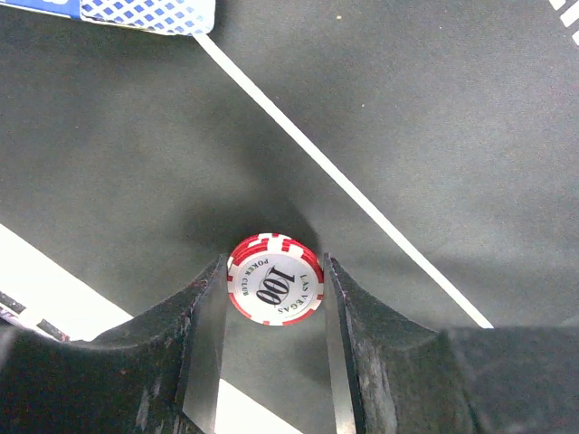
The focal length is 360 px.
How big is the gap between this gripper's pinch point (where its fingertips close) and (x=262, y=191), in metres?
0.032

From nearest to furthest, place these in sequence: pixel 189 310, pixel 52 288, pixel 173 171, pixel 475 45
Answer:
pixel 189 310, pixel 475 45, pixel 173 171, pixel 52 288

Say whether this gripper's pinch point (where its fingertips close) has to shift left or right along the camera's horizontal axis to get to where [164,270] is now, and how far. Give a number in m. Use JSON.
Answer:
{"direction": "left", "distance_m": 0.054}

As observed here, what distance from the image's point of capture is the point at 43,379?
3.3cm

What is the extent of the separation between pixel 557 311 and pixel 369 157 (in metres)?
0.125

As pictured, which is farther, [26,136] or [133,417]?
[26,136]

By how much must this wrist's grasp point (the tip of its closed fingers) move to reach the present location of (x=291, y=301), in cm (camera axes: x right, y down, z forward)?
(0.6, 1.6, 0.4)

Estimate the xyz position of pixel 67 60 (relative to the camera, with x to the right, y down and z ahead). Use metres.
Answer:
(-0.084, -0.059, 0.131)

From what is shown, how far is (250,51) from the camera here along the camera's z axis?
12.9 cm

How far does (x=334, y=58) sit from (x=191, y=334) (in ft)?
0.349

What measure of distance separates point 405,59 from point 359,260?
85mm

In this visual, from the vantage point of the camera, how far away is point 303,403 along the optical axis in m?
0.200

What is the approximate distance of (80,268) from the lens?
6.58 inches

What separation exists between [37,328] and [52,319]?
0.011 m

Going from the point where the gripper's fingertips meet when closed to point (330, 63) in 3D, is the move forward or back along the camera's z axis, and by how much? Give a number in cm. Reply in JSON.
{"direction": "back", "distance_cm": 1.9}

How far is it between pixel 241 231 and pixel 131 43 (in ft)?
0.274

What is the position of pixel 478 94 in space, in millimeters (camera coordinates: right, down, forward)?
(71, -47, 134)

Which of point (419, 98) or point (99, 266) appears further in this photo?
point (99, 266)

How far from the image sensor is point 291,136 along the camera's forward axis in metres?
0.141

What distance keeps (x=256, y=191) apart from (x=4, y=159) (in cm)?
10.6

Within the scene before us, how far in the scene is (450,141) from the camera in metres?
0.141

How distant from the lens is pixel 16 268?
0.550 ft

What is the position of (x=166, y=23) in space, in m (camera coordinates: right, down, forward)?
(-0.039, -0.061, 0.109)

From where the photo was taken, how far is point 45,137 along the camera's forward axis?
5.62 inches

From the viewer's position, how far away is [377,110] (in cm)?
13.7

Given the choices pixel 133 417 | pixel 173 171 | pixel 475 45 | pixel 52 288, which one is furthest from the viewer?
pixel 52 288

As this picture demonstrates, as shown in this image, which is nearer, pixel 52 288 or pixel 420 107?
pixel 420 107
